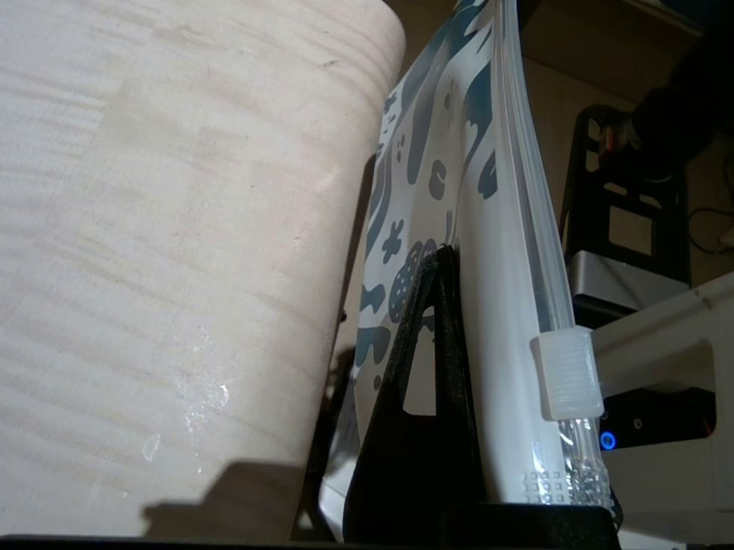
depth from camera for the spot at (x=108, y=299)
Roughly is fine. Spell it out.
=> Eight inches
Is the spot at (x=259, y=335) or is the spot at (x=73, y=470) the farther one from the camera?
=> The spot at (x=259, y=335)
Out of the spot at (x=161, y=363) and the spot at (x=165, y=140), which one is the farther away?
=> The spot at (x=165, y=140)
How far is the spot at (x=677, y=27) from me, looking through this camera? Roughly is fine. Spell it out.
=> Forty-eight inches
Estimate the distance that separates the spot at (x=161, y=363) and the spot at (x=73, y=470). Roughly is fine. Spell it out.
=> Two inches
